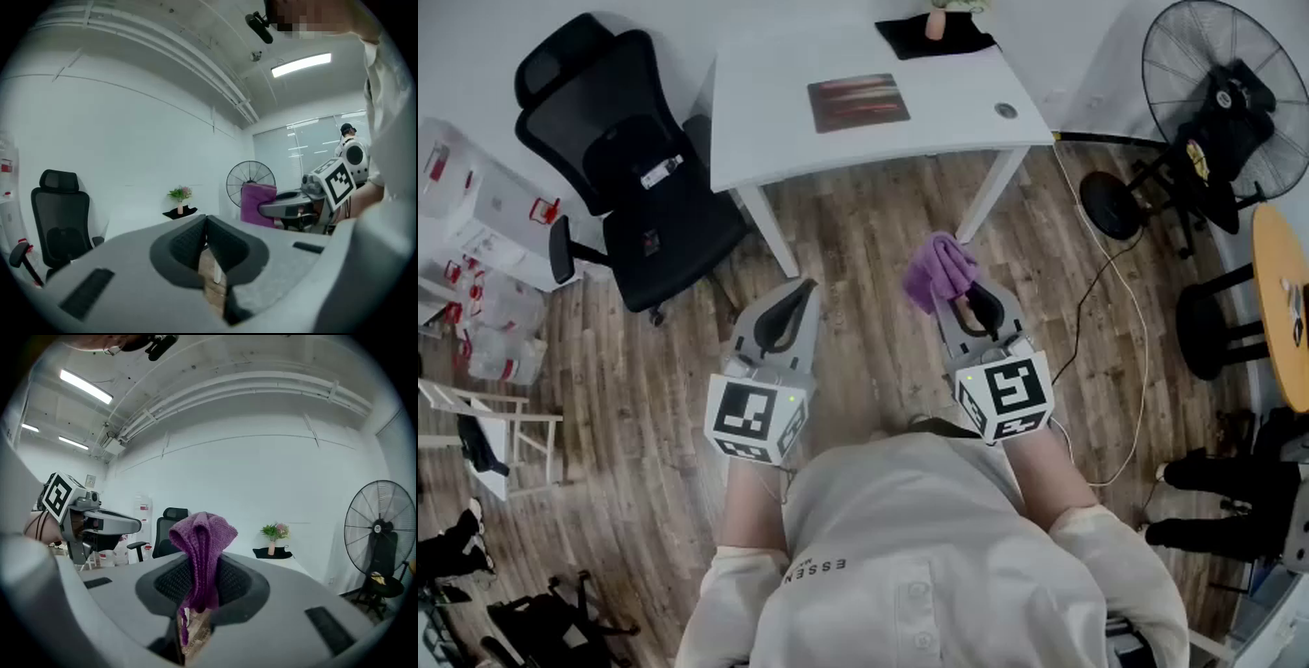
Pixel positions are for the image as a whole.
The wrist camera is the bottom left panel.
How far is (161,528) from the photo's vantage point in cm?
122.3

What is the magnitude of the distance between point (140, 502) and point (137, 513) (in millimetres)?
172

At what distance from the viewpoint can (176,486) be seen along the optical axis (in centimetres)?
147.4

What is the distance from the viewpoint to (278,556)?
2.305 ft

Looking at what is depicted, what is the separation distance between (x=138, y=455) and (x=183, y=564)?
3.023 m

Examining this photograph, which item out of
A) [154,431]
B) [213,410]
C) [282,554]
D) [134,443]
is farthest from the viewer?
[134,443]

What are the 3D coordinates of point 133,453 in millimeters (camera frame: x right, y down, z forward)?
(-2194, -1458, 2323)

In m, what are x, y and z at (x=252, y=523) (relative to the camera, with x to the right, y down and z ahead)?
(0.499, 0.239, 1.009)

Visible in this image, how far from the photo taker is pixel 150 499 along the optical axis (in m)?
1.671

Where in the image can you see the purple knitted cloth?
(202, 540)

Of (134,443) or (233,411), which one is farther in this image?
(134,443)

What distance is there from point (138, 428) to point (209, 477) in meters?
2.076

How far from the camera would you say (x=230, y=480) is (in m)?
1.175

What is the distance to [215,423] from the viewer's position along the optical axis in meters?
1.401

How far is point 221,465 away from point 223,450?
0.755 feet

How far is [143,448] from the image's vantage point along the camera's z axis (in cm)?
209.1

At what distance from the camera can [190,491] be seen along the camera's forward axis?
1368mm
